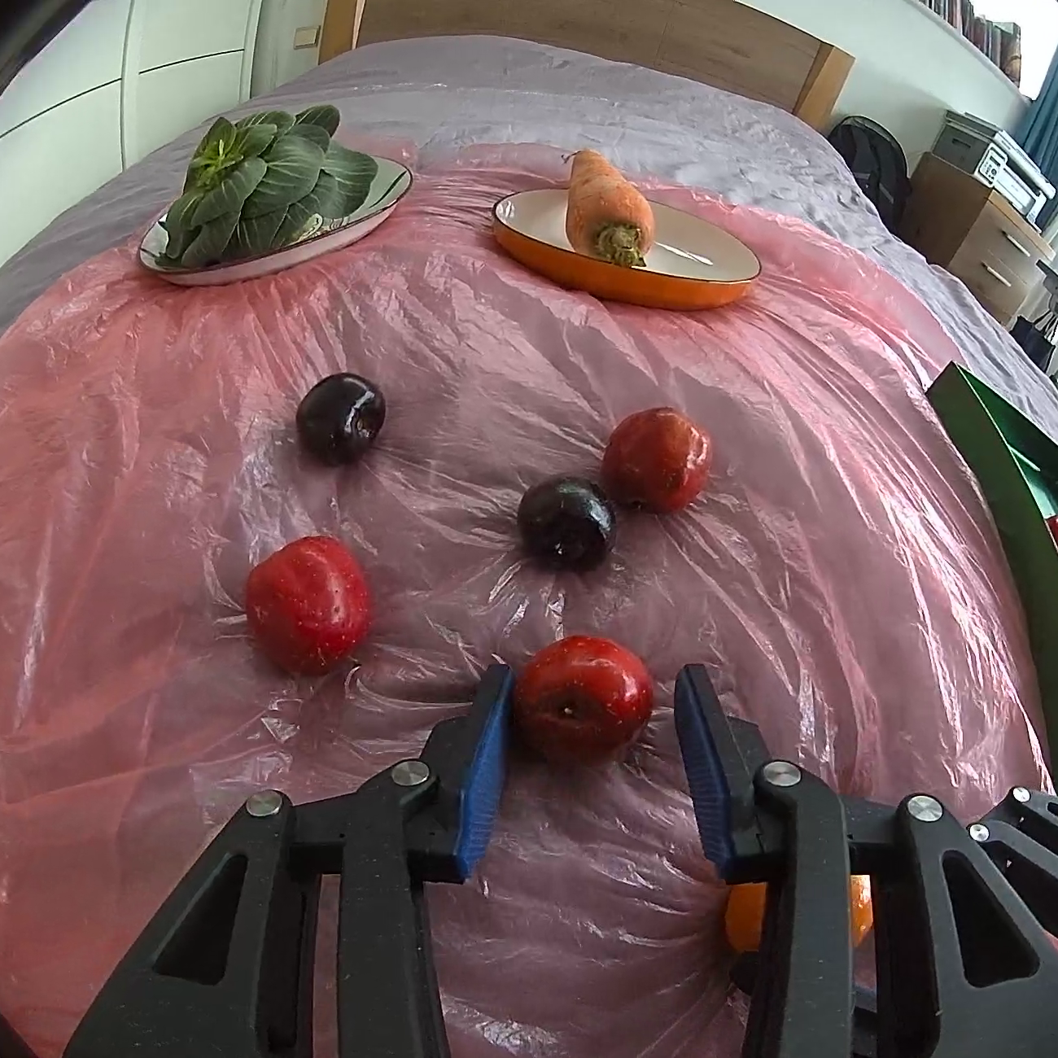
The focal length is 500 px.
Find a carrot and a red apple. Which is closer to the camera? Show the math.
Carrot: pixel (609, 218), depth ≈ 21.8 cm
Red apple: pixel (582, 696), depth ≈ 10.0 cm
Comparison: 10.0 < 21.8
Closer: red apple
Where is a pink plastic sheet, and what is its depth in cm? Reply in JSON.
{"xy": [822, 644], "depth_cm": 13.6}
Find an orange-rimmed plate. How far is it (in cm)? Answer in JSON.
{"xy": [695, 266], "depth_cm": 27.1}
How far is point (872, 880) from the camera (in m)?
0.060
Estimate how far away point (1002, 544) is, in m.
0.193
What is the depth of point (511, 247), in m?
0.233
